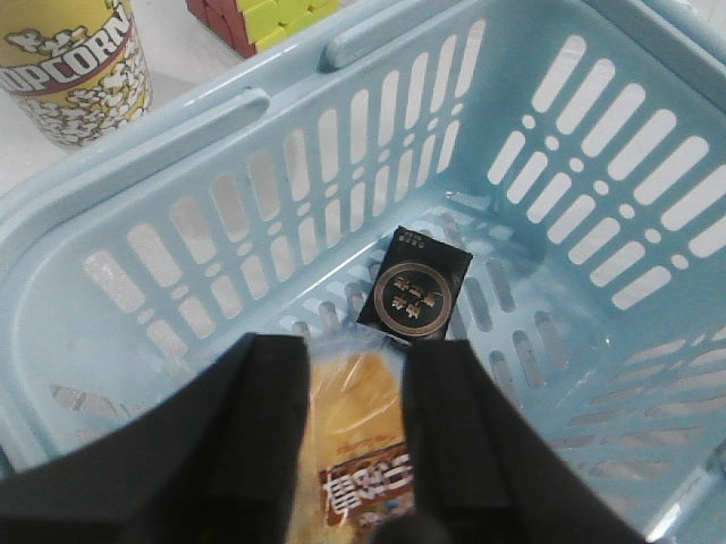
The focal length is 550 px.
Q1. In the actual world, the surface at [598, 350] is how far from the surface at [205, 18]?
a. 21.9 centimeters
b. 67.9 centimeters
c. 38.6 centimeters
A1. c. 38.6 centimeters

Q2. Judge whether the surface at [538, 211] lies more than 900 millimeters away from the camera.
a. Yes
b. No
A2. b. No

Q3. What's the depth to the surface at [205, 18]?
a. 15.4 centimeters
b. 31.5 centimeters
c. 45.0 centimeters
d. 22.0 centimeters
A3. c. 45.0 centimeters

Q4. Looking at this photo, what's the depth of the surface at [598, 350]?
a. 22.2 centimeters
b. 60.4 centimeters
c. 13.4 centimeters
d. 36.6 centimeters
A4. d. 36.6 centimeters

